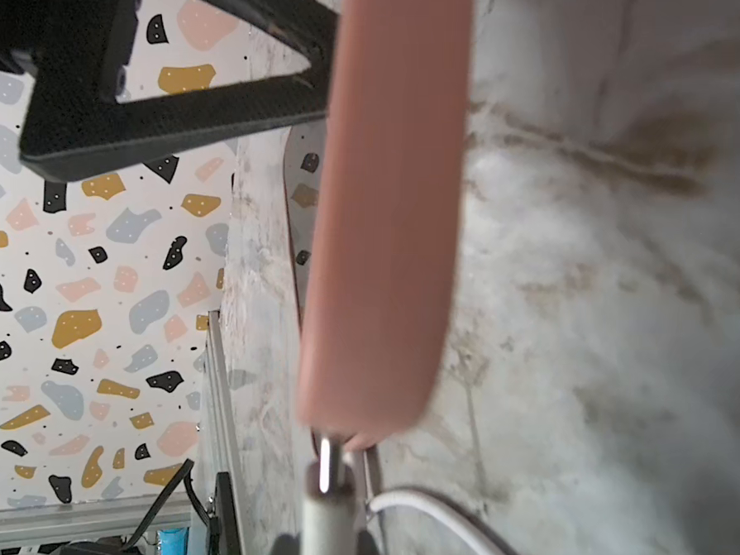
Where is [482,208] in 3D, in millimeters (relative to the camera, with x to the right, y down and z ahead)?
(27, -17, 141)

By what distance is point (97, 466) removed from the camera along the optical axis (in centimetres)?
71.4

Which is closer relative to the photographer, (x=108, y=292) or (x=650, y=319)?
(x=650, y=319)

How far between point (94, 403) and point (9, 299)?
161 millimetres

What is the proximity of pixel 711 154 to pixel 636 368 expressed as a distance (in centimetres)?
3.4

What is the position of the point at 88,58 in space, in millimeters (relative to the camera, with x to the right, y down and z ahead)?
(-60, -43, 111)

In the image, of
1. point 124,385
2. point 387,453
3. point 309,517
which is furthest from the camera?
point 124,385

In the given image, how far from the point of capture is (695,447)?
9.0 cm

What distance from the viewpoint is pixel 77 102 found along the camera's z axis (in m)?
0.109

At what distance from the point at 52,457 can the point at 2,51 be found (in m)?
0.713

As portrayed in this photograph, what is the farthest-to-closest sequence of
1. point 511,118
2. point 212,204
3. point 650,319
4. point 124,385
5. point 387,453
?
point 124,385 → point 212,204 → point 387,453 → point 511,118 → point 650,319

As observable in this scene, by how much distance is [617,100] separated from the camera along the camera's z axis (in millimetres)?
103

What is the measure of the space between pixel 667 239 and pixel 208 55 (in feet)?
1.701

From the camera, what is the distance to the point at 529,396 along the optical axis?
12.4 cm

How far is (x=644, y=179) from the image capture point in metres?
0.097

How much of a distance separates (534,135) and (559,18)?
0.022 metres

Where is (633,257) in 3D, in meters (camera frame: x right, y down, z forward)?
(0.045, -0.004, 0.100)

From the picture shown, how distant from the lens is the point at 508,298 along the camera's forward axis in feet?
0.430

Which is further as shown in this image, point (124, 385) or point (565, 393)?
point (124, 385)

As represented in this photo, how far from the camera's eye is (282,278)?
1.073ft

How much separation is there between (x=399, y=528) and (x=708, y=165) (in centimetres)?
13.6

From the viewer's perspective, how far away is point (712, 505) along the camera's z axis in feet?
0.287

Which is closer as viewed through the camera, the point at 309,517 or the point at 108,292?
the point at 309,517
